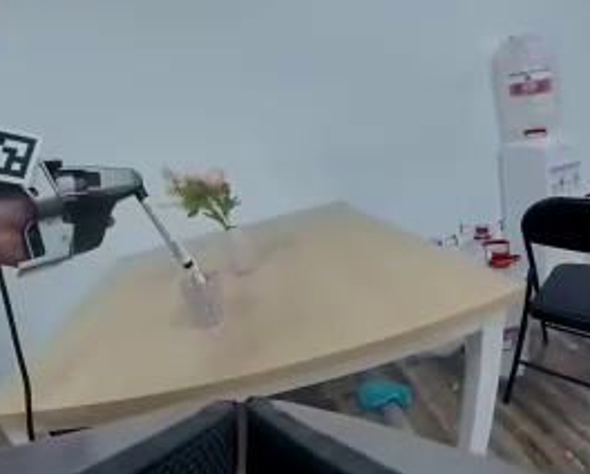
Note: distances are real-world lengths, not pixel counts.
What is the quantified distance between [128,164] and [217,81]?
0.506 metres

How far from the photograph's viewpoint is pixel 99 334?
67.6 cm

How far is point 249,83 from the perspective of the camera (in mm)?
1304

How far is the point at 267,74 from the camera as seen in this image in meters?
1.311

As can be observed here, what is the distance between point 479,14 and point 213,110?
1.408 metres

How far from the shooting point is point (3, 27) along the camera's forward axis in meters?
0.998

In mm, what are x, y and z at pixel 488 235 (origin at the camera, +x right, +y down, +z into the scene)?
(907, -3, 1512)

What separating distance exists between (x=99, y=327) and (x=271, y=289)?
0.426m

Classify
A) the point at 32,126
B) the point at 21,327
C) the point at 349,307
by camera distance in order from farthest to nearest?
1. the point at 21,327
2. the point at 32,126
3. the point at 349,307

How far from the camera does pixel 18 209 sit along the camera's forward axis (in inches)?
10.95

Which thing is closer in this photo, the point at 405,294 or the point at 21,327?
the point at 405,294

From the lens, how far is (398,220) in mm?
1575

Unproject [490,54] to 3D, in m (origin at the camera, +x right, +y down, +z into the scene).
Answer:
(1.004, -0.897, 1.493)

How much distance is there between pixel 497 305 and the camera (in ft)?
1.759

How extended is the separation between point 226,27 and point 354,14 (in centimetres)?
56.0

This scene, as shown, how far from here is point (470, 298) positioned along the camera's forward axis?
0.552 metres
